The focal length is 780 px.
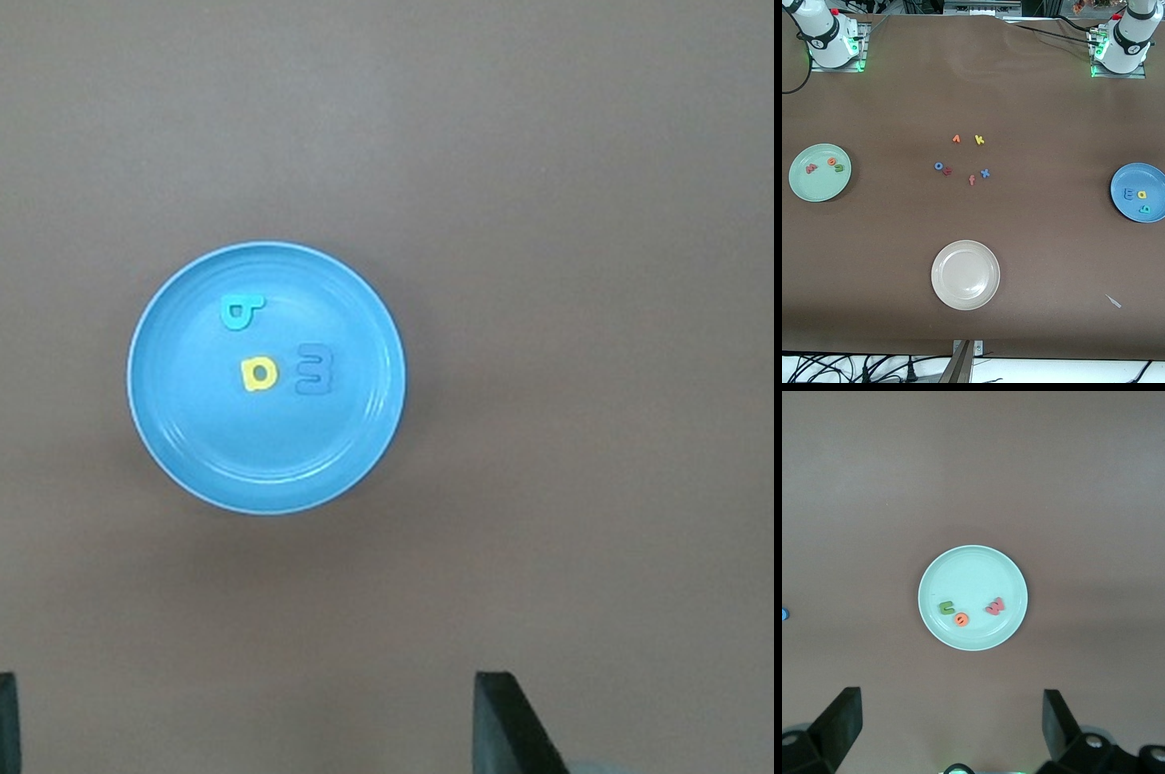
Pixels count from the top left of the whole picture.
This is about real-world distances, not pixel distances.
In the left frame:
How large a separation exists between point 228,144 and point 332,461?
0.783 feet

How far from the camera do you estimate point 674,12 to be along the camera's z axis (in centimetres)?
56.3

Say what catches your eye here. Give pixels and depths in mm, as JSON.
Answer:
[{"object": "blue plate", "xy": [252, 459], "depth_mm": 567}]

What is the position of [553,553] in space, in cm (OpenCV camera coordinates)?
(12.9, 13.1, 62.3)

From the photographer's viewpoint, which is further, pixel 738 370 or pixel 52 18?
pixel 738 370

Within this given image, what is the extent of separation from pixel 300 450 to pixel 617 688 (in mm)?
332

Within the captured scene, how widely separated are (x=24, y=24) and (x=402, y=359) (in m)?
0.345

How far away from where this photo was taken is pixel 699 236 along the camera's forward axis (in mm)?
595

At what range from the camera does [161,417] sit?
545mm

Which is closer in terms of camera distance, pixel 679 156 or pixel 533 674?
pixel 679 156

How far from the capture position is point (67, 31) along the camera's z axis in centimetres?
50.6

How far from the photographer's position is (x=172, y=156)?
53.0 cm

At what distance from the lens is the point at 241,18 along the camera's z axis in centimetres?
52.1

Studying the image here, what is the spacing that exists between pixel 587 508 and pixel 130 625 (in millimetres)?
369

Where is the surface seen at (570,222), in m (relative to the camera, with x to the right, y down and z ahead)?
(0.130, -0.119, 0.579)

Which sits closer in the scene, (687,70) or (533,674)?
(687,70)

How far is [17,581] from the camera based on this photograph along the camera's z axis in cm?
56.6

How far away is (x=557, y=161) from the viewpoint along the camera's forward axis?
1.870ft
